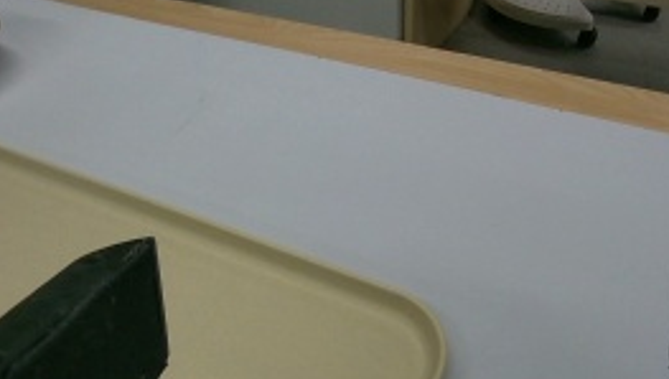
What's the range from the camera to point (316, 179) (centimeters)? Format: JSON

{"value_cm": 34.7}

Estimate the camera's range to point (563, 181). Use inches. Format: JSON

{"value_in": 13.1}

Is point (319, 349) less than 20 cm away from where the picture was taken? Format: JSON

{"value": false}

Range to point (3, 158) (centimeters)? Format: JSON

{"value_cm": 37.0}

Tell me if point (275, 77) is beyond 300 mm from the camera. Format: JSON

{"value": true}

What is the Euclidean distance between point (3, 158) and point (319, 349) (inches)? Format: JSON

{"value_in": 10.1}

